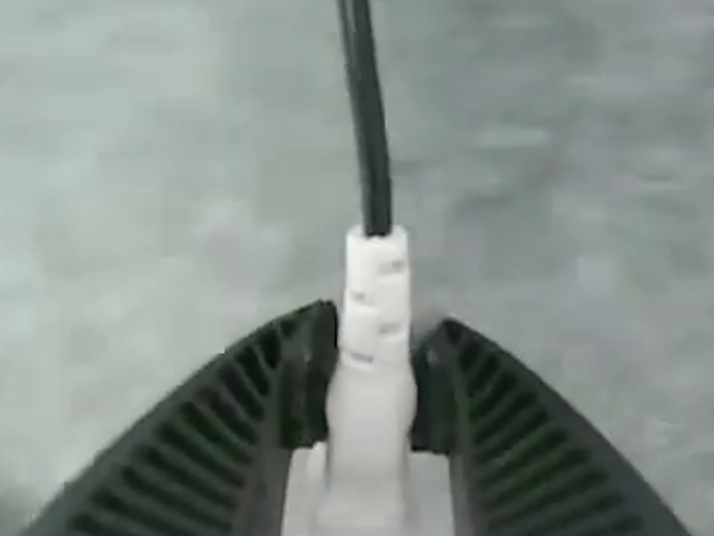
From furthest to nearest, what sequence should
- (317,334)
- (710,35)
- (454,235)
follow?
1. (454,235)
2. (710,35)
3. (317,334)

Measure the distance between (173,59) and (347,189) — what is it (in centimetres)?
5.0

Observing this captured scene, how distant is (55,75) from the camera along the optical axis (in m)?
0.213

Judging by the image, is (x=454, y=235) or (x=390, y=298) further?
(x=454, y=235)

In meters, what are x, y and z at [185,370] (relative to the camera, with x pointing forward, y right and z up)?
(0.217, -0.039, -0.023)

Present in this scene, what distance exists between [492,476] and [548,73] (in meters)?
0.108

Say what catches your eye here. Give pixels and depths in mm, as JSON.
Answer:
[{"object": "white plug", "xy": [364, 504], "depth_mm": 121}]

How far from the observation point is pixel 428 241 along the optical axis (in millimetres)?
197

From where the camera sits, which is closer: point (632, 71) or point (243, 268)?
point (632, 71)

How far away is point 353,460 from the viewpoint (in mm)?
121

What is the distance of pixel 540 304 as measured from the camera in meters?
0.193

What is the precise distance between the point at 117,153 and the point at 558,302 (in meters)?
0.106

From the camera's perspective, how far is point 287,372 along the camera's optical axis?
0.115m

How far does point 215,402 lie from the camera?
0.109m

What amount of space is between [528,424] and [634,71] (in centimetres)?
10.0

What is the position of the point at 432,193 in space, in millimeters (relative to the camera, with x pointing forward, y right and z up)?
(195, 16, 16)

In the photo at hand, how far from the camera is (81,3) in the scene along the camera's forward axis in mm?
209

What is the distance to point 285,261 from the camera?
0.206 metres
